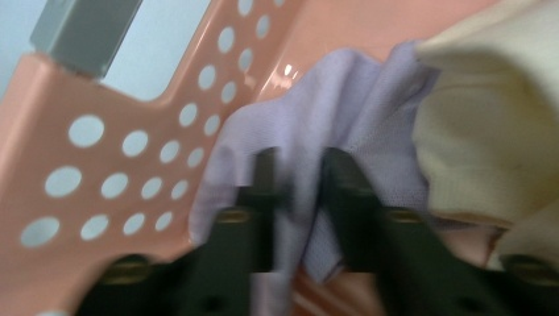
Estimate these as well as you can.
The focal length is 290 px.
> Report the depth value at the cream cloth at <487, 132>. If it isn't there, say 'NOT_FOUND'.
3.3 in.
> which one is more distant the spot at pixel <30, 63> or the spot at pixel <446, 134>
The spot at pixel <446, 134>.
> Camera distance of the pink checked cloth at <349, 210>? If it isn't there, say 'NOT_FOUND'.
NOT_FOUND
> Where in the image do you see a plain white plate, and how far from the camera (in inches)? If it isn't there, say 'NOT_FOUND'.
NOT_FOUND
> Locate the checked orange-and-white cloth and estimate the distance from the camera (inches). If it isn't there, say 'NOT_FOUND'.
NOT_FOUND
